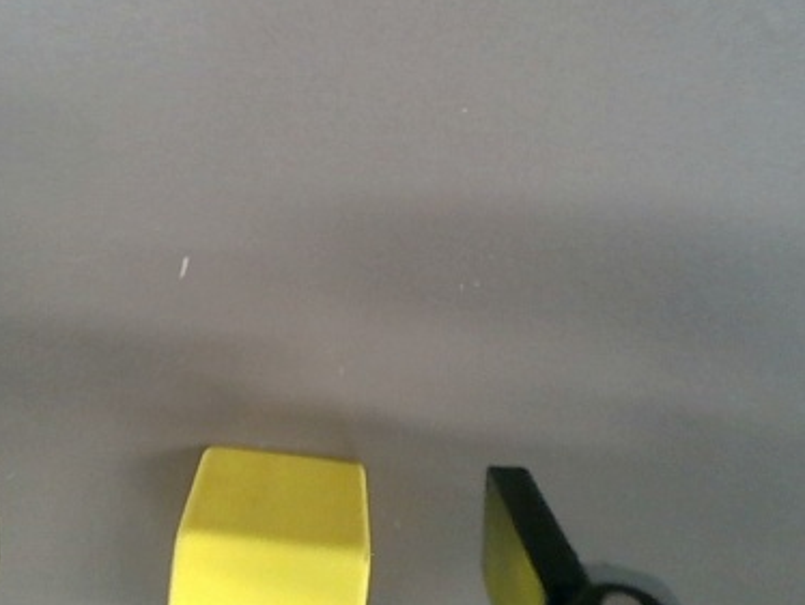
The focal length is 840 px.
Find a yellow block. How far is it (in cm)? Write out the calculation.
Pixel: (270, 556)
Endpoints: (172, 569), (367, 589)
Span in pixels = sqrt((367 - 172)**2 + (589 - 569)**2) = 196 px
Physical span ~ 4.8 cm
Distance from the camera = focal length * physical span / span in pixels = 840 * 4.8 / 196 = 20.6 cm
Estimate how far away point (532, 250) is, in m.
0.239
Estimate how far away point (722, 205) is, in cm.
23.5
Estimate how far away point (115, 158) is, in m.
0.239
